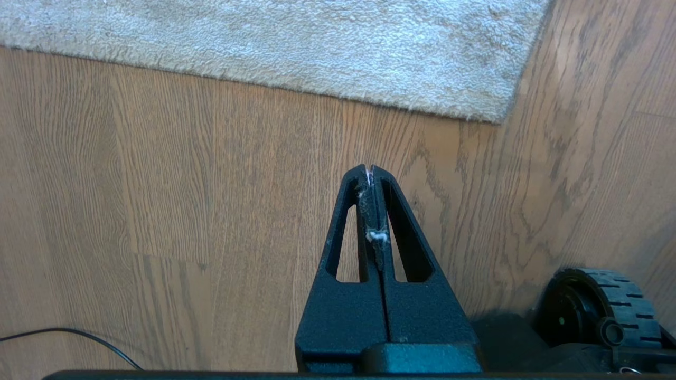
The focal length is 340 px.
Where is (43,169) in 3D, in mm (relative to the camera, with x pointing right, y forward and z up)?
(-428, 489, 36)

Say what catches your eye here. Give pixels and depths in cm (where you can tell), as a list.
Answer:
- thin black cable (66, 330)
- wheel (591, 301): 42.3 cm

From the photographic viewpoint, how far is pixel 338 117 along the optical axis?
1.416 ft

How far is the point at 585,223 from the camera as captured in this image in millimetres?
478

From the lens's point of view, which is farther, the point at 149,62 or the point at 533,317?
the point at 533,317

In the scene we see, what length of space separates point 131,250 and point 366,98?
0.43m

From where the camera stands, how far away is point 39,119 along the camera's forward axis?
0.46 meters

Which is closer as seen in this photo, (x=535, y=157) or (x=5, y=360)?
(x=535, y=157)

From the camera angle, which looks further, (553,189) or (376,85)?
(553,189)

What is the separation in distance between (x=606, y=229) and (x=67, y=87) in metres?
0.75

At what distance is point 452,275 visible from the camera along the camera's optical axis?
20.53 inches

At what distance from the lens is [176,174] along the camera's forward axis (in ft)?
1.55

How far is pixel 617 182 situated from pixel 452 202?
8.50 inches

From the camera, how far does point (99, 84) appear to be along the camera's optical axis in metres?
0.43

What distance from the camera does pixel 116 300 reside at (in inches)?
23.01

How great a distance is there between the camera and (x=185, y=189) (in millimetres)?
482

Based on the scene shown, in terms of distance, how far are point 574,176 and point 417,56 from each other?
0.27m

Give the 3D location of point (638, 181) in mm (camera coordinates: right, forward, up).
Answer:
(395, 449, 17)
